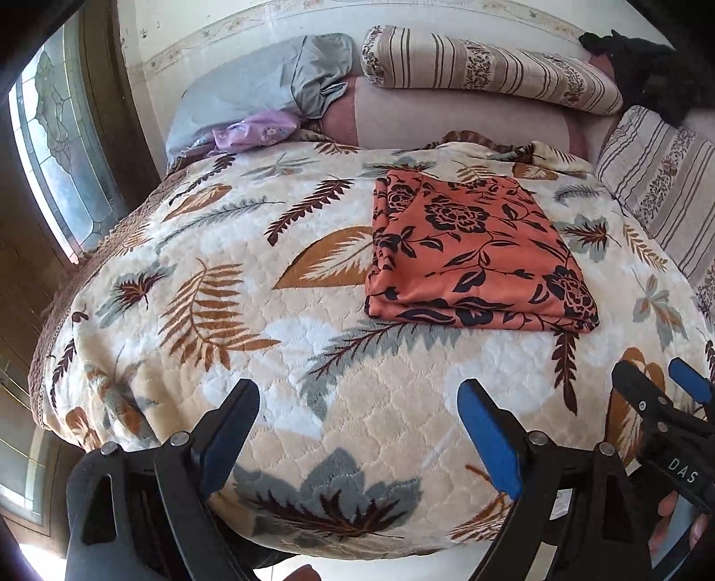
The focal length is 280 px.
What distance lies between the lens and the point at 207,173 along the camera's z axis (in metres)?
0.585

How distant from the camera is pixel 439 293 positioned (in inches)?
8.27

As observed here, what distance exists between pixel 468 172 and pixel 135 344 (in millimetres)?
619

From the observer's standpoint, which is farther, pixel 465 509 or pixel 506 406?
pixel 506 406

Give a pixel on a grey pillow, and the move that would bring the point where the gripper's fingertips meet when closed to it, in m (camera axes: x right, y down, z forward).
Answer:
(267,85), offset (-0.250, -0.661, 0.424)

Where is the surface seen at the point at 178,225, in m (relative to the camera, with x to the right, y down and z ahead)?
(-0.338, -0.155, 0.425)

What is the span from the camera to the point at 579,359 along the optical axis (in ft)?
0.632

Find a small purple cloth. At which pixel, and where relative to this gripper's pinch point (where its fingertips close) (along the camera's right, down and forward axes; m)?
[254,130], offset (-0.251, -0.470, 0.409)

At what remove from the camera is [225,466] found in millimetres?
71

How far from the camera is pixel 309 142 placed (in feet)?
1.990

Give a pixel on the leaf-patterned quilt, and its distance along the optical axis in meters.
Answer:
[250, 277], 0.302 meters

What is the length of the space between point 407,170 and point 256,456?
20.75 inches

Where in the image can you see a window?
(48, 148)

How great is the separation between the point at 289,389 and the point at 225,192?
0.466 metres

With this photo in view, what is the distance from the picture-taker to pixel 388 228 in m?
0.264

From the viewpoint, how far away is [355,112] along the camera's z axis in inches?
22.79

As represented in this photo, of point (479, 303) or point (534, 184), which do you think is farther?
point (534, 184)

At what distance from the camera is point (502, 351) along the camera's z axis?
0.693 feet

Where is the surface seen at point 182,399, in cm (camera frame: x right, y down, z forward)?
(-15.4, 8.1, 19.7)

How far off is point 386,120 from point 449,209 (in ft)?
1.520

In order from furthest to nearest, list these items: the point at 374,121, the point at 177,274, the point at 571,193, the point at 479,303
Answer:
the point at 374,121
the point at 571,193
the point at 177,274
the point at 479,303
